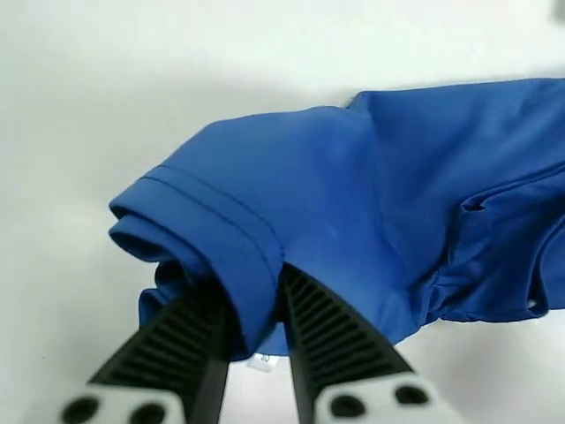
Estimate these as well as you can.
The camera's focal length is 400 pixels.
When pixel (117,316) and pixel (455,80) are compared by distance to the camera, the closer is pixel (455,80).
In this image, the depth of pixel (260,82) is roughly 23.0 centimetres.
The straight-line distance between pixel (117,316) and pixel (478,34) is 27.8 centimetres.
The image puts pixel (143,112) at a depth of 23.8 centimetres.
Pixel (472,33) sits 21.8 centimetres from the camera.
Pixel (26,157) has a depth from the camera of 24.9 centimetres.
